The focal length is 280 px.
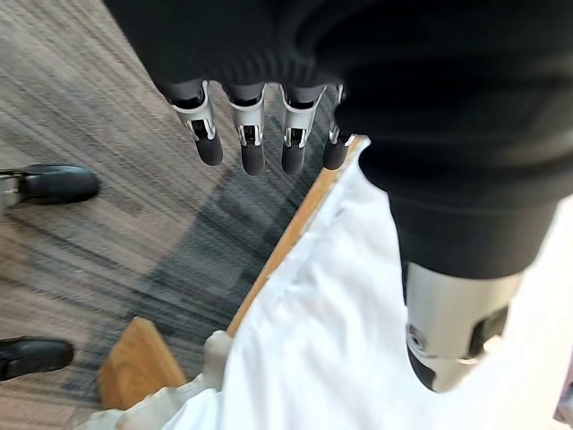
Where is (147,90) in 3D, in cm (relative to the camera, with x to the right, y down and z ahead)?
(-26.2, -25.3, 50.7)

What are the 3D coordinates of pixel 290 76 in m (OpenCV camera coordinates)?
(0.000, -0.040, 0.073)

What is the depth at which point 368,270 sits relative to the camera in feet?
1.016

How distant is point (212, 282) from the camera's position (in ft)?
2.289

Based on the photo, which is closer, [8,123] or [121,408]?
[8,123]

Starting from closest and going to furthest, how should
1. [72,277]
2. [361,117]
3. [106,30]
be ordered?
[361,117], [106,30], [72,277]

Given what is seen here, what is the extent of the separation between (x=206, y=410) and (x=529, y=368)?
31.8 cm

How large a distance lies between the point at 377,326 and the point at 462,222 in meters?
0.245

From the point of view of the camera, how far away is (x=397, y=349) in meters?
0.264

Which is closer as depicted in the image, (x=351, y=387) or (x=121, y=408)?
(x=351, y=387)

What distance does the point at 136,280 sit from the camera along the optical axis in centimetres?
58.2

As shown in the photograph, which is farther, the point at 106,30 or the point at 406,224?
the point at 106,30

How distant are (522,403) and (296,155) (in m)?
0.258

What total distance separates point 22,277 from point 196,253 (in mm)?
294

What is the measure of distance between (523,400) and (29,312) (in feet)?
2.282

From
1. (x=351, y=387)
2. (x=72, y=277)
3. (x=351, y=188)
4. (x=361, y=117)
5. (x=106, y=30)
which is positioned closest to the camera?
(x=361, y=117)

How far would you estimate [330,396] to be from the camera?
0.882 ft

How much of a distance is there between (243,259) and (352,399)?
519mm

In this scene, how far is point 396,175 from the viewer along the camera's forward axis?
6.4 cm

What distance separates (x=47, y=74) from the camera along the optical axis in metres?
0.426

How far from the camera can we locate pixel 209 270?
2.240 ft

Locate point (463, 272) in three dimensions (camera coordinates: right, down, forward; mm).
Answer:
(41, 10, 67)

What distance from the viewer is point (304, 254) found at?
382mm
